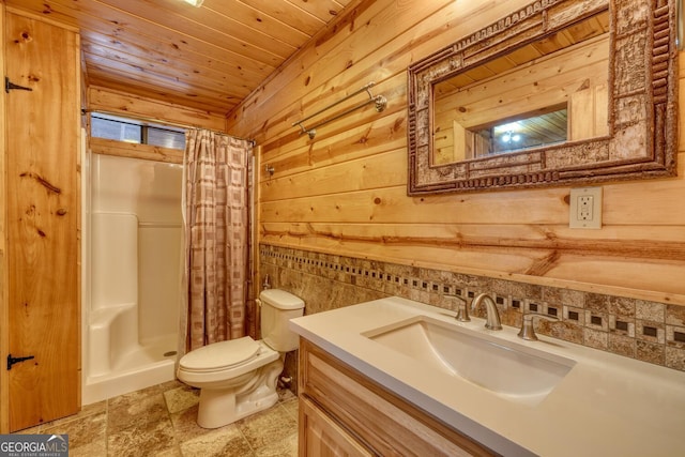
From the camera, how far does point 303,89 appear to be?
1.98 metres

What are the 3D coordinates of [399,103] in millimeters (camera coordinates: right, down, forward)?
(256, -560, 1320)

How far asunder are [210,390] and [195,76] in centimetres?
227

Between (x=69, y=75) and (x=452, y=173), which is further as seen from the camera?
(x=69, y=75)

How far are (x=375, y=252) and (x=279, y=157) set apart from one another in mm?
1183

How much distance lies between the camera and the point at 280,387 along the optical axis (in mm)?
2096

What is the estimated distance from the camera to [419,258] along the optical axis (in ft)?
4.09

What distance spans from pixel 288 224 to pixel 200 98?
1613 mm

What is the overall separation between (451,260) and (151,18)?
211 cm

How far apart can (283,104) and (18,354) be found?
7.22 ft

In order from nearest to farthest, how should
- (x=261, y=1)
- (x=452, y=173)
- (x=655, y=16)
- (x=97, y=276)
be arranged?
(x=655, y=16), (x=452, y=173), (x=261, y=1), (x=97, y=276)

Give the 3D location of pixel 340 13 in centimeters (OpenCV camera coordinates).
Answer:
(-1, -120, 165)

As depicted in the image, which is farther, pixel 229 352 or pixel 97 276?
pixel 97 276

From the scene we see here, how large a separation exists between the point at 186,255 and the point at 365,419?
178 centimetres

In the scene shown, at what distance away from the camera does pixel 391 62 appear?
4.50 feet

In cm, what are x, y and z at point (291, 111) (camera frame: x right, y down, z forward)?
(-36, -82, 208)

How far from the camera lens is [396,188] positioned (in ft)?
4.40

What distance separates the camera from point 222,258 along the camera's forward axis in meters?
2.23

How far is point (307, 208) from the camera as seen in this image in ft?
6.28

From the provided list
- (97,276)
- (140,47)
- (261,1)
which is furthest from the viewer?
(97,276)

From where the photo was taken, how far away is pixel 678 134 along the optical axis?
69 cm

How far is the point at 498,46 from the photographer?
978mm
